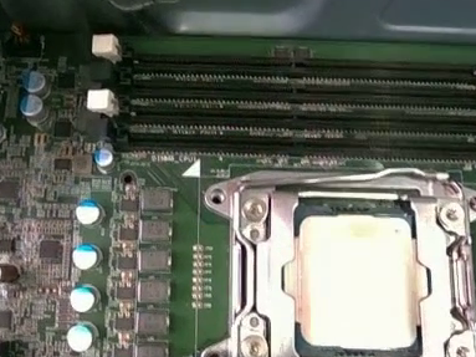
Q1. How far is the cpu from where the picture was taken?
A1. Roughly 16.4 centimeters

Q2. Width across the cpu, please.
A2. Roughly 4.3 centimeters

